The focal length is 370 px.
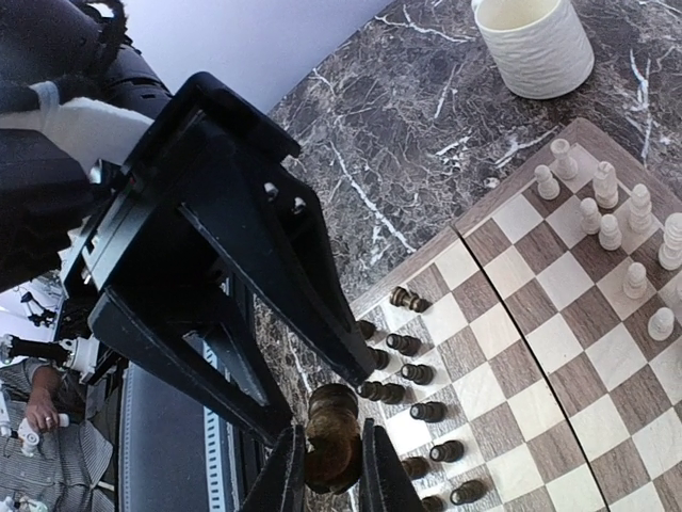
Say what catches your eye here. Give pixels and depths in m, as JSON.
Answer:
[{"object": "cream mug", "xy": [534, 43], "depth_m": 0.231}]

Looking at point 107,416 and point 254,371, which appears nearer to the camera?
point 254,371

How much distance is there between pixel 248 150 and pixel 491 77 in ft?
1.120

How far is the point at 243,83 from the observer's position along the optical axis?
28.45 inches

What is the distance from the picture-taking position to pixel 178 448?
1.561ft

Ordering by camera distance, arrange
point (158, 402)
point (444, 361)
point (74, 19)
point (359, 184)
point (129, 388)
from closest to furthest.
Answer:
point (74, 19) < point (444, 361) < point (359, 184) < point (158, 402) < point (129, 388)

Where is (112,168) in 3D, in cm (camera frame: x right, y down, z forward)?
(-7.2, -2.9, 10.3)

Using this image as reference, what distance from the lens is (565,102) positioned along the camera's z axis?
26.8cm

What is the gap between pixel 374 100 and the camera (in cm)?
47.3

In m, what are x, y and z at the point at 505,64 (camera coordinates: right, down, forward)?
(0.160, -0.176, 0.277)

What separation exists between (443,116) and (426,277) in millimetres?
199

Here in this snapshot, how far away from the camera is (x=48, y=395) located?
2.419 feet

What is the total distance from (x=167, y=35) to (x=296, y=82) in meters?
0.301

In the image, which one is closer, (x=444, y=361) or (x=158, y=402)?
(x=444, y=361)

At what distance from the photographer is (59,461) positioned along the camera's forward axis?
67.4 cm

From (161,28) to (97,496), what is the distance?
1.119 m

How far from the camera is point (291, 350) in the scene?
1.297ft

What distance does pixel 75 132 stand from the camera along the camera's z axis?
7.9cm
